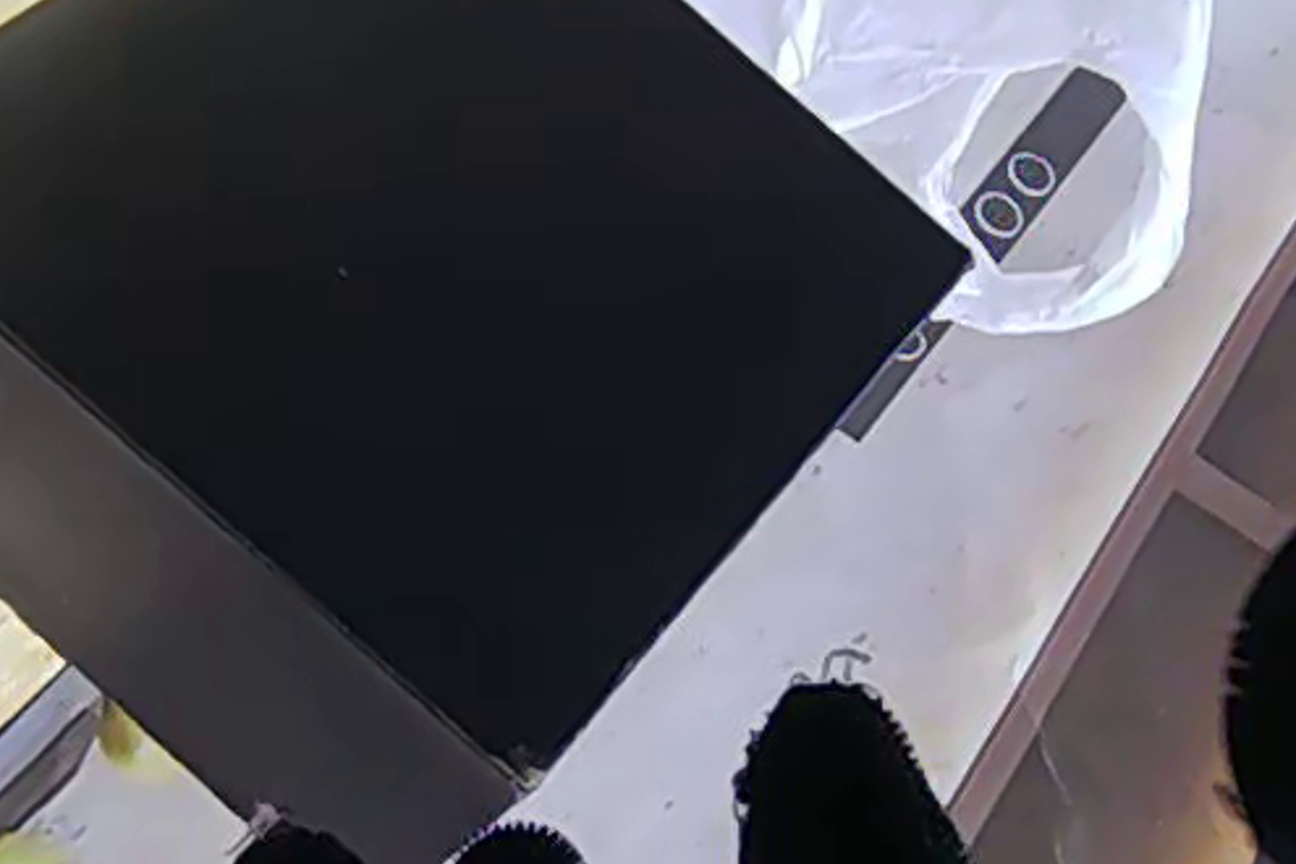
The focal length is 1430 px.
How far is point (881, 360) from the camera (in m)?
0.262
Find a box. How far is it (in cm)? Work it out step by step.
Pixel: (396, 270)
Edges: (17, 17), (688, 606)
Size in pixels = sqrt((688 - 17)^2 + (606 - 17)^2) = 893 px
Actual size: about 14.4 cm
Distance = focal length * actual size / size in pixels = 1430 * 14.4 / 893 = 23.1 cm
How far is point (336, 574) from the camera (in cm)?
21.5
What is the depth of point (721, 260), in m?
0.256
